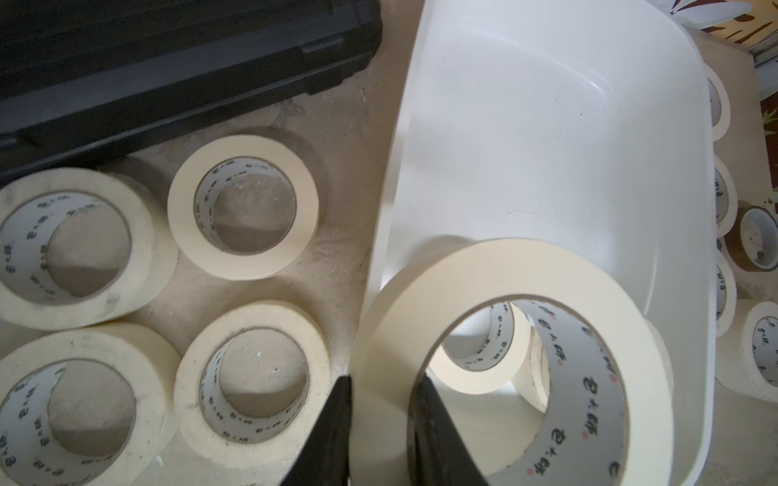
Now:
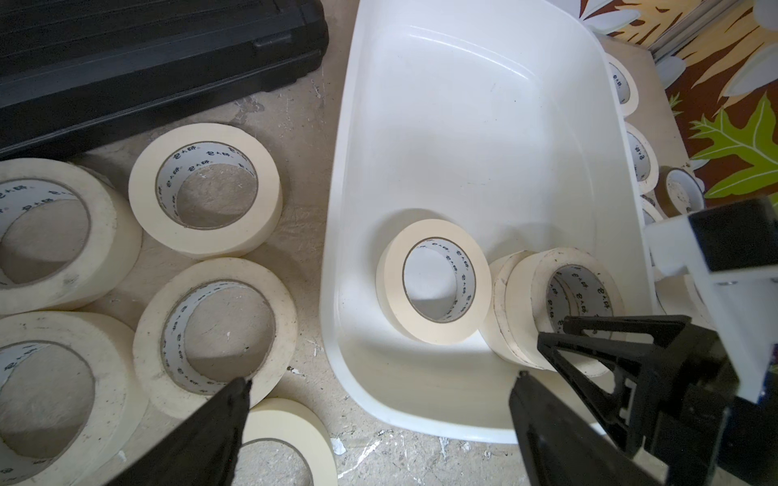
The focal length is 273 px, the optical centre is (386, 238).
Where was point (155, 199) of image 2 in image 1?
[194, 218]
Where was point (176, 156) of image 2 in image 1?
[215, 171]
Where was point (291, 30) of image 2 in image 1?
[343, 34]
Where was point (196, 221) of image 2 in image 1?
[232, 236]
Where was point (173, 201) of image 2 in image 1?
[210, 214]
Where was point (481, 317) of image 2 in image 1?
[515, 368]
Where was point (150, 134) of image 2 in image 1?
[189, 137]
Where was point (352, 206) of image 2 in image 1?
[390, 230]
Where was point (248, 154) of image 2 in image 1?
[286, 172]
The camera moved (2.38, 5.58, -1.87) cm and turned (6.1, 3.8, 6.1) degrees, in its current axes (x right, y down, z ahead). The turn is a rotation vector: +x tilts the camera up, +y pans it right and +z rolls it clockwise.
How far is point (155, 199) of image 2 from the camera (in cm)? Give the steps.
Match in image 1: (194, 218)
Lens distortion: small
Corrected for the turn = (194, 218) rotated by (-6.1, -3.8, -6.1) degrees = (166, 269)
Shift in y = 269 - 199 = 70 px
Pixels from centre = 269 - 238 = 31 px
Depth = (focal length * move down - pixels from centre * move ahead) / shift = (273 * 5.58 - 31 * (-1.87)) / 70 = (1523.34 - (-57.97)) / 70 = 1581.31 / 70 = 22.6 cm
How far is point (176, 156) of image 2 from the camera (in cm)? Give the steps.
Match in image 1: (215, 171)
Lens distortion: small
Corrected for the turn = (215, 171) rotated by (-6.1, -3.8, -6.1) degrees = (187, 219)
Shift in y = 219 - 156 = 63 px
Pixels from centre = 219 - 238 = -19 px
Depth = (focal length * move down - pixels from centre * move ahead) / shift = (273 * 5.58 - (-19) * (-1.87)) / 63 = (1523.34 - 35.53) / 63 = 1487.81 / 63 = 23.6 cm
